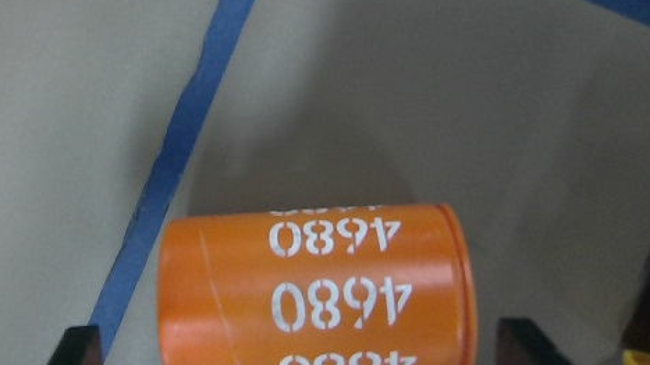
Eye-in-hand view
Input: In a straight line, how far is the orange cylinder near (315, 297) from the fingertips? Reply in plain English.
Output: Close to 1.1 centimetres.
